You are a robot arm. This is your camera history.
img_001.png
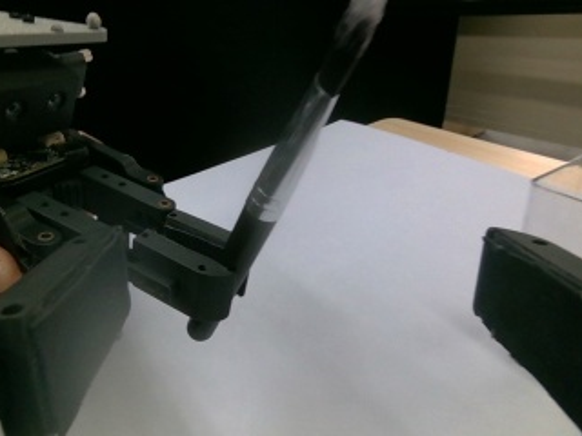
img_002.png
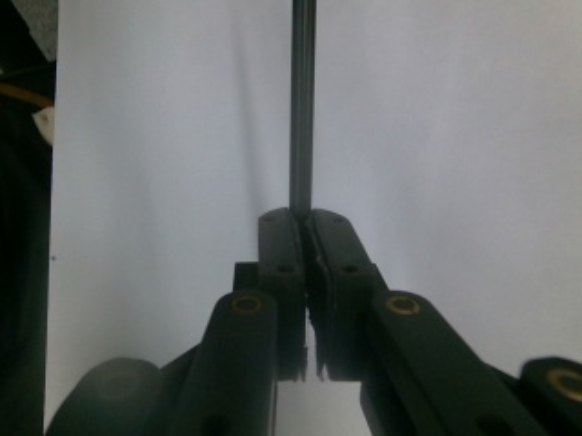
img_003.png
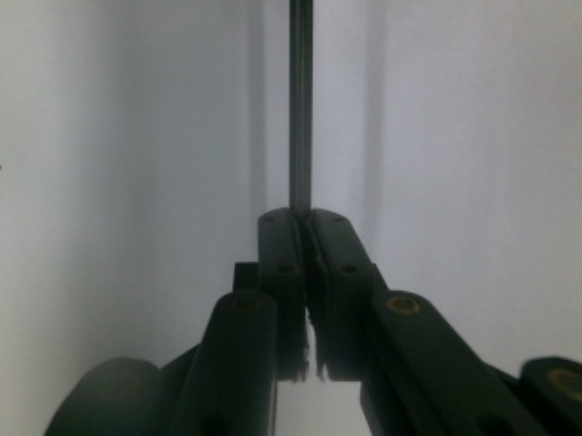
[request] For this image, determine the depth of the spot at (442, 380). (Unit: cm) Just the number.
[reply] 5.3
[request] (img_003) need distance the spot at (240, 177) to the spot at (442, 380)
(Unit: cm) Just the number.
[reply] 10.9
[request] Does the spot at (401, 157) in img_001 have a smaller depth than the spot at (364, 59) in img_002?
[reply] No
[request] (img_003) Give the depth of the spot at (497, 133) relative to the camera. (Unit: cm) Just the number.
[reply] 15.1
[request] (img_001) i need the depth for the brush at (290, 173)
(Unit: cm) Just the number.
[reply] 11.3
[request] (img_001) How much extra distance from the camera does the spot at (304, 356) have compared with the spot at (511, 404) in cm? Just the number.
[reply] 3.8
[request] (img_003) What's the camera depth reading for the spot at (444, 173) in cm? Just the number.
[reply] 15.1
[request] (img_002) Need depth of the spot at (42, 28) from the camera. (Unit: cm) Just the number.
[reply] 105.0
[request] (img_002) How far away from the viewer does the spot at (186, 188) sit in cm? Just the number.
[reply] 18.7
